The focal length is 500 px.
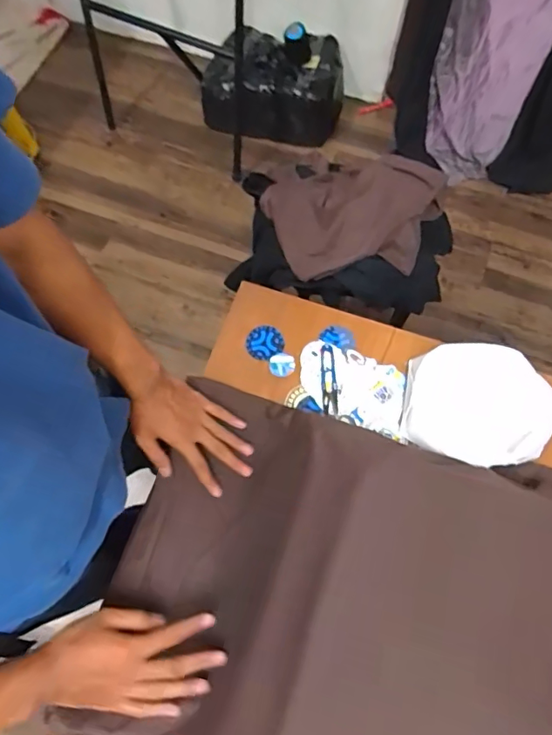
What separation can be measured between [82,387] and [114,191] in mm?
1620

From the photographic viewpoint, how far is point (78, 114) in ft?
6.472

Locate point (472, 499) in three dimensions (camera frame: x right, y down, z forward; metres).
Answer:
(0.219, 0.147, 0.553)

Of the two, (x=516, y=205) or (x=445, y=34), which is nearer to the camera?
(x=445, y=34)

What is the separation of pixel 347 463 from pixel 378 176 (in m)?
0.584

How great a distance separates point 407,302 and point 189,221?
1.053 metres

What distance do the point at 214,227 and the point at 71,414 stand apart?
57.52 inches

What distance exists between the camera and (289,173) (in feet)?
3.664

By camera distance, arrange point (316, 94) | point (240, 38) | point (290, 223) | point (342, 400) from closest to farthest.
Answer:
point (342, 400)
point (290, 223)
point (240, 38)
point (316, 94)

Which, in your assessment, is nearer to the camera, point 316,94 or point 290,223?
point 290,223

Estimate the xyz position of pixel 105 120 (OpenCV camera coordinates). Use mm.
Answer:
(-665, -960, 1937)

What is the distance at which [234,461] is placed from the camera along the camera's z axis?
2.212 ft

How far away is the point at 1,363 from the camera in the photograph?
1.040ft

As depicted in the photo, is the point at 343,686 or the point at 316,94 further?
the point at 316,94

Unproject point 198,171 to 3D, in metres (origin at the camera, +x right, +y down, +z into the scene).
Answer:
(-0.288, -0.728, 1.843)

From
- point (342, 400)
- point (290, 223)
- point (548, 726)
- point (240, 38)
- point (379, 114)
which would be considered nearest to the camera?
point (548, 726)

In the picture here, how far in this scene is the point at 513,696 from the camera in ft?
1.582

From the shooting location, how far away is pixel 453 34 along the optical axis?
1588mm

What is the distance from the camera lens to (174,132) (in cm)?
190.4

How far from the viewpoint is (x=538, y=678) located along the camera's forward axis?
483 mm

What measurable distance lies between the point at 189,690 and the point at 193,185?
5.456 ft

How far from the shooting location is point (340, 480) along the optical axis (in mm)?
598

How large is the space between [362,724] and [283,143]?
5.851 ft
